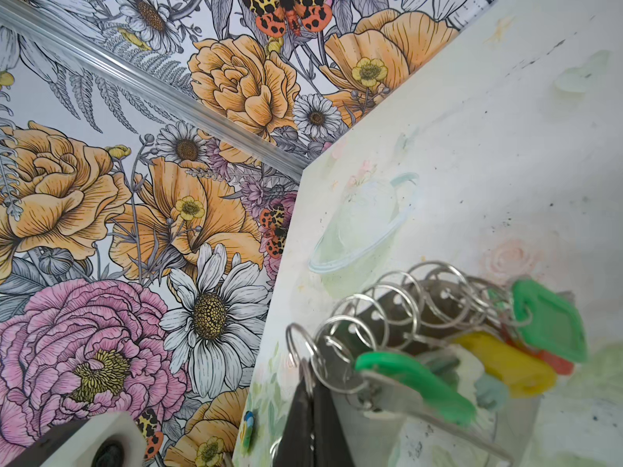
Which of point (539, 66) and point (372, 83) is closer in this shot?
point (539, 66)

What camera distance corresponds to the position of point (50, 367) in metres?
0.486

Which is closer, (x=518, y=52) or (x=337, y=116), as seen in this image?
(x=518, y=52)

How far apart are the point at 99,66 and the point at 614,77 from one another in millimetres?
852

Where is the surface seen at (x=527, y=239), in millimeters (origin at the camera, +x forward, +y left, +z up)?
(217, -180, -5)

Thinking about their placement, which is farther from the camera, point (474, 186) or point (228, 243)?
point (228, 243)

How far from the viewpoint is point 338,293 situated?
1.383ft

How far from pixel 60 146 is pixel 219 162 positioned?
32.0 cm

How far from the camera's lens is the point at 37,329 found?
488 mm

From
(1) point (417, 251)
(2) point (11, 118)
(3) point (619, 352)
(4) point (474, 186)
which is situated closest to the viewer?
(3) point (619, 352)

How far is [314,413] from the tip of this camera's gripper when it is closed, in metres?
0.022

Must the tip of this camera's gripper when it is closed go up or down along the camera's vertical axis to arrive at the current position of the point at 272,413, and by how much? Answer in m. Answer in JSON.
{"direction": "down", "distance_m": 0.257}

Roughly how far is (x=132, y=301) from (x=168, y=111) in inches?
17.46

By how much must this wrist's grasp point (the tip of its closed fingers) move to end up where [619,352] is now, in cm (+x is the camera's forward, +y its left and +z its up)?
(6.2, -18.6, -1.2)

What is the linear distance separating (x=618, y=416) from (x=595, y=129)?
0.619 feet

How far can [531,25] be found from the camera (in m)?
0.288

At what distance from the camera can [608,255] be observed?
173 millimetres

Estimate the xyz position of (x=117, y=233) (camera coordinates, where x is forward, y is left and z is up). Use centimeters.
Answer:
(57.7, 42.7, -0.1)

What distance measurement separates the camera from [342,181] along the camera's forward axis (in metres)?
0.542

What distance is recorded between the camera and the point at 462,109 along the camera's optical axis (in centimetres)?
32.9

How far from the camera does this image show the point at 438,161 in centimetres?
33.4

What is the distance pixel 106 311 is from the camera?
543 millimetres

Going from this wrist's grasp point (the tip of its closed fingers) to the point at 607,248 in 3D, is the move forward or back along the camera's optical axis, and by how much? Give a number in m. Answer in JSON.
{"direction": "forward", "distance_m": 0.084}

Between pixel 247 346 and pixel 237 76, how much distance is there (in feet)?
1.972

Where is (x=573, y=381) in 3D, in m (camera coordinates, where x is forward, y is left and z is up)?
(0.165, -0.170, -0.090)

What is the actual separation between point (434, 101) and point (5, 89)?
2.618 feet

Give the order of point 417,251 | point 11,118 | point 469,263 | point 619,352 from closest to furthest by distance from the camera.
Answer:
point 619,352
point 469,263
point 417,251
point 11,118
